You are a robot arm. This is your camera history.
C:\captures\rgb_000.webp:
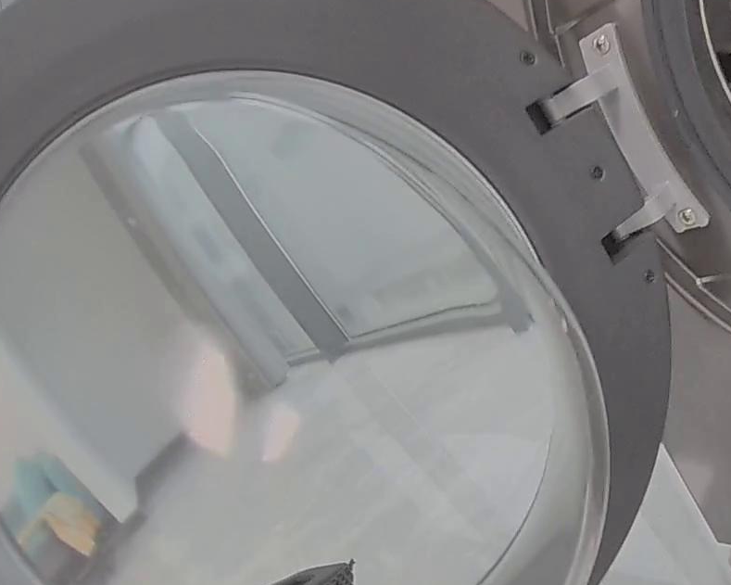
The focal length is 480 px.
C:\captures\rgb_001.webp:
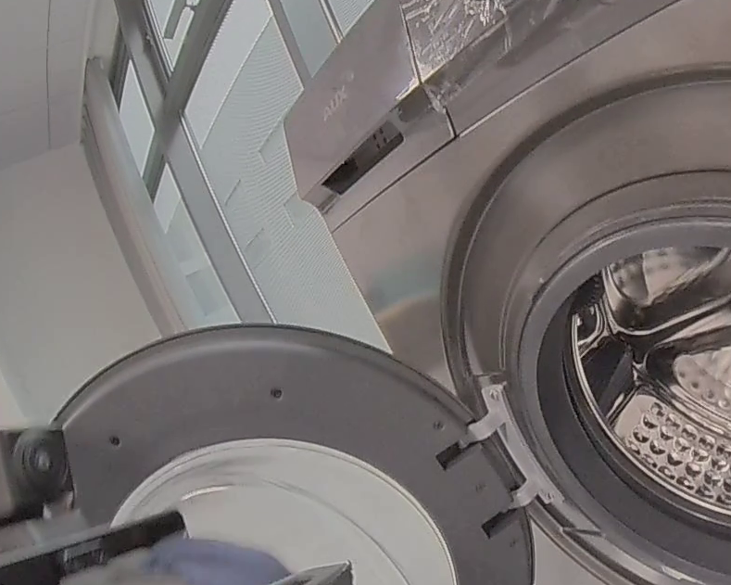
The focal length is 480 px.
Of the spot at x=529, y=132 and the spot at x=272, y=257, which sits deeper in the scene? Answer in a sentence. The spot at x=272, y=257 is the farther one.
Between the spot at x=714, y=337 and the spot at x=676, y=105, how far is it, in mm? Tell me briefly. Close to 429 millimetres.
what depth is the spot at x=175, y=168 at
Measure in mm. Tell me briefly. Looks like 2818 millimetres.
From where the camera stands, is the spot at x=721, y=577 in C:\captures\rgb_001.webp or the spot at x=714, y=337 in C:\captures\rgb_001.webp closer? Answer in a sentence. The spot at x=721, y=577 in C:\captures\rgb_001.webp is nearer.
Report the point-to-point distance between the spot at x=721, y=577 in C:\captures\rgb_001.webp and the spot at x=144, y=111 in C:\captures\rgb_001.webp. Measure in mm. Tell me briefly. approx 3599 millimetres
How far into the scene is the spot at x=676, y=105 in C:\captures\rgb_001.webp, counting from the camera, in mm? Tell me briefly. Roughly 186 millimetres from the viewpoint.
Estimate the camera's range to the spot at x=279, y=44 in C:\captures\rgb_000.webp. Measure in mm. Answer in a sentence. It's about 205 millimetres away.
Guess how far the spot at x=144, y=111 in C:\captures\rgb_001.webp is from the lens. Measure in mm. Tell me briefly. 3119 millimetres or so.
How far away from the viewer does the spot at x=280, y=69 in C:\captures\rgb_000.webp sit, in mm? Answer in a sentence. That's 207 millimetres.
